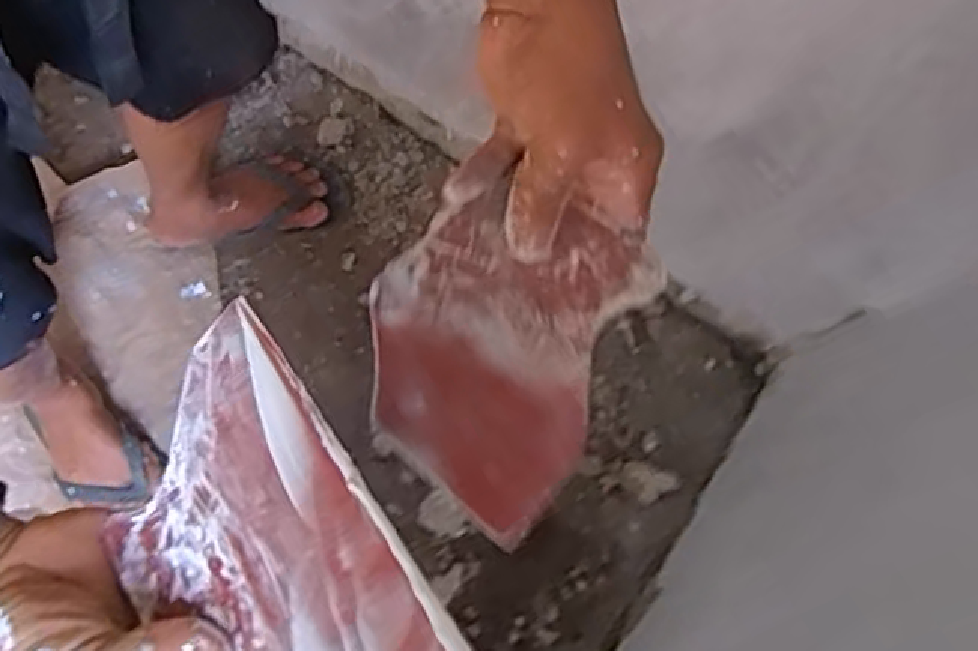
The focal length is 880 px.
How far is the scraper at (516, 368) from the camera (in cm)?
40.0
